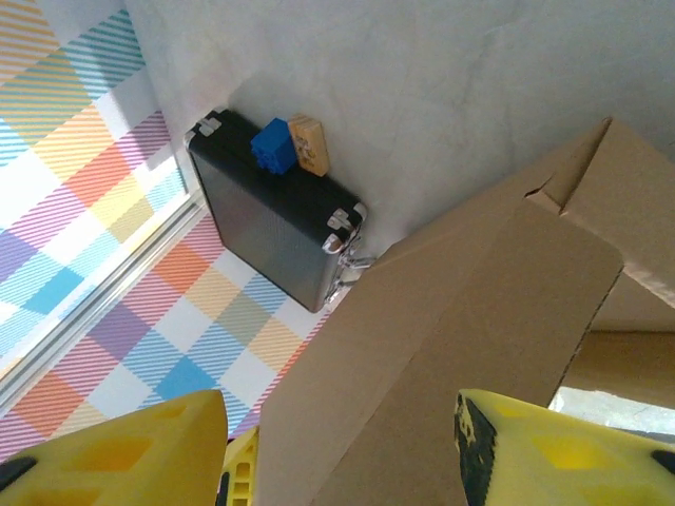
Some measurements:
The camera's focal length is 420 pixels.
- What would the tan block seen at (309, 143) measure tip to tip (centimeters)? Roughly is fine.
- It comes to about 6 cm.
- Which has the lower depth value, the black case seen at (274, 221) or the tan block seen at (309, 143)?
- The closer one is the tan block.
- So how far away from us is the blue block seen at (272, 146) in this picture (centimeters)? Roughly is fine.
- Close to 39 cm.
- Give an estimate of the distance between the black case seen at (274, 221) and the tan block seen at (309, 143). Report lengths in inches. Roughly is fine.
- Close to 4 in.
